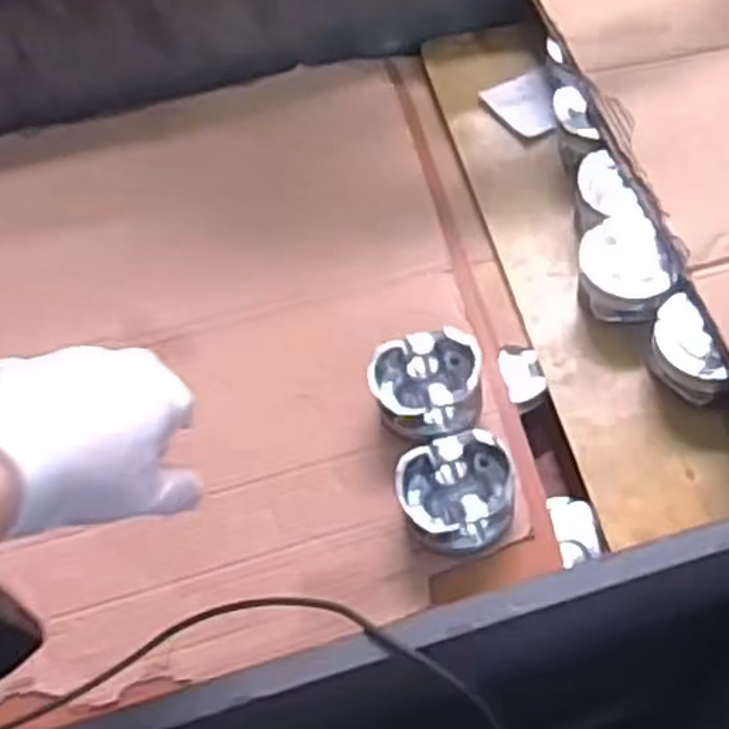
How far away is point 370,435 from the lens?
0.755 m

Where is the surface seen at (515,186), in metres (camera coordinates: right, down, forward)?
(0.147, -0.171, 0.848)

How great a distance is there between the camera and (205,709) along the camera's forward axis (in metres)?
0.503

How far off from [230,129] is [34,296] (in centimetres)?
26.6

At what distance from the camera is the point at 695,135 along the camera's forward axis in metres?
0.784

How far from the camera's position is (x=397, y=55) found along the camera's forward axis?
3.253 ft

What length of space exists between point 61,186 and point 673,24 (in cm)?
64.1

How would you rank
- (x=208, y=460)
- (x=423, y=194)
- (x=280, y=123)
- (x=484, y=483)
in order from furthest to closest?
(x=280, y=123) > (x=423, y=194) > (x=208, y=460) > (x=484, y=483)

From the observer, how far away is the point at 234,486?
0.757m

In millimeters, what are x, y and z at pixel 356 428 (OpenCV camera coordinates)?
(-4, 54, 763)

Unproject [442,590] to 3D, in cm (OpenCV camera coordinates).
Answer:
(5.9, 16.8, 66.2)

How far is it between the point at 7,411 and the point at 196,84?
2.371ft

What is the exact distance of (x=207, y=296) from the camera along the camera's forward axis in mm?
883

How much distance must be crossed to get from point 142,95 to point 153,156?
7.5 cm

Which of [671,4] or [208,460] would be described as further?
[671,4]

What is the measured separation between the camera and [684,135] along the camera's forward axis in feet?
2.567

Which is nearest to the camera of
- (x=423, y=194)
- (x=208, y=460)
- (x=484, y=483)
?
(x=484, y=483)

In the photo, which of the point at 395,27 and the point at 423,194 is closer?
the point at 423,194

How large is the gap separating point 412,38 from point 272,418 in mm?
487

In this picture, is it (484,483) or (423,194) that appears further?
(423,194)

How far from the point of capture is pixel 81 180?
3.259 feet

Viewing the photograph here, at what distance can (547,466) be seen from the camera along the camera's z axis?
76.3 centimetres

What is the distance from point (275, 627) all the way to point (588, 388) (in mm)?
309
